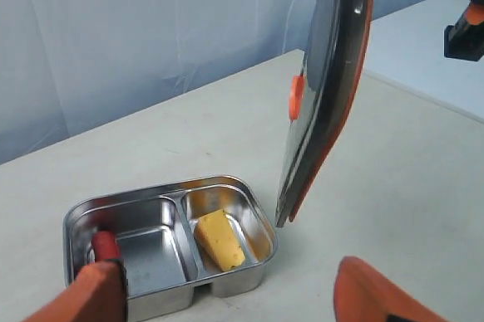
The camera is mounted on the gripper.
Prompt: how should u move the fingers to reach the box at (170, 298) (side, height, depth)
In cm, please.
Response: Estimate: 5.8 centimetres left, 17.8 centimetres down and 23.6 centimetres forward.

